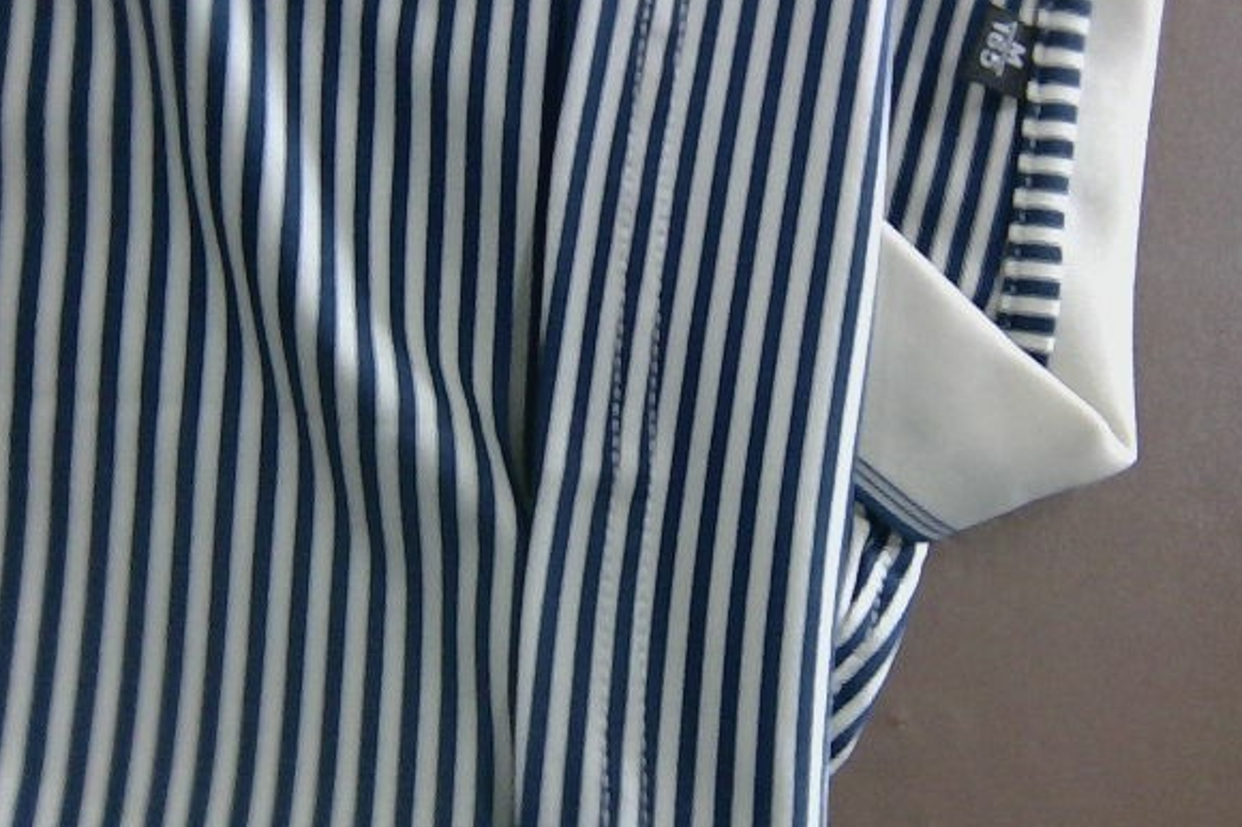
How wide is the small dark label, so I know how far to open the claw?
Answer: 1.1 cm
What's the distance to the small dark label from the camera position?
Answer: 18.2 cm
